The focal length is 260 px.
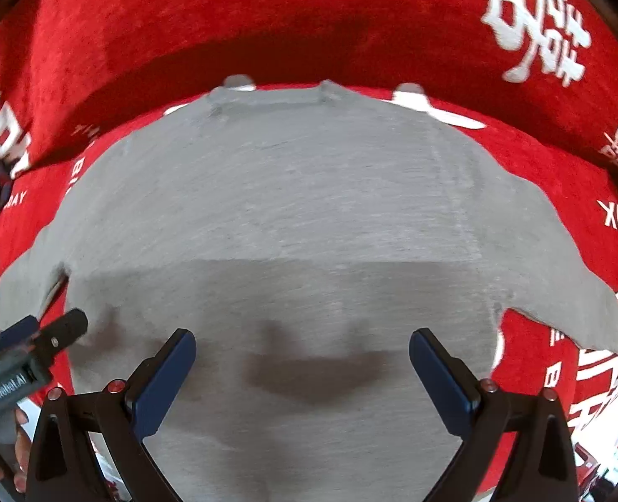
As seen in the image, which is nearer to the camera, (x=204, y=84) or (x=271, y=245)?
(x=271, y=245)

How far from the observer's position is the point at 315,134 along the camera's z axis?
0.210 m

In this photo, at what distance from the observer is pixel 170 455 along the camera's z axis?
0.141 meters

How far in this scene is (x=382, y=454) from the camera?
14.5cm

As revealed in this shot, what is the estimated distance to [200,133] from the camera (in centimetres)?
21.3

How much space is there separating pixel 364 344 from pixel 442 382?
9.2 centimetres

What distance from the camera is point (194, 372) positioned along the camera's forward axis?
0.529 ft

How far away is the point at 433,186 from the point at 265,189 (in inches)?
5.55

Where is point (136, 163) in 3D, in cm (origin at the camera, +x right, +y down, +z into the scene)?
(-17.3, -9.0, 20.7)

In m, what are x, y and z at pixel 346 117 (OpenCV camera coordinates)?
(0.035, -0.124, 0.214)

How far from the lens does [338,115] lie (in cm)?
21.5

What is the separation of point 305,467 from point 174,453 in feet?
0.364

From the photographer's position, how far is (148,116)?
0.822ft

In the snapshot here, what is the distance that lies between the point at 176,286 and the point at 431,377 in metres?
0.179

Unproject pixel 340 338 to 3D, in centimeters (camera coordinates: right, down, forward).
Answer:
(2.1, 5.9, 16.8)

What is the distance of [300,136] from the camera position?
0.689 ft

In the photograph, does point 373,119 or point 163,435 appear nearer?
point 163,435

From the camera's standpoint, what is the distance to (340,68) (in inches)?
8.42

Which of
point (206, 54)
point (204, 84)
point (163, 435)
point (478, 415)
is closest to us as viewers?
point (478, 415)

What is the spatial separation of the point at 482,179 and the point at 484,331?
5.53 inches

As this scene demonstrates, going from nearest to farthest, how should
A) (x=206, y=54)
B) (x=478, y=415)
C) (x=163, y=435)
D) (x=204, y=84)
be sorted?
(x=478, y=415) → (x=163, y=435) → (x=206, y=54) → (x=204, y=84)

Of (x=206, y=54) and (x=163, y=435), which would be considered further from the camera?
(x=206, y=54)

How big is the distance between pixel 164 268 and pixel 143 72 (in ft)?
0.724
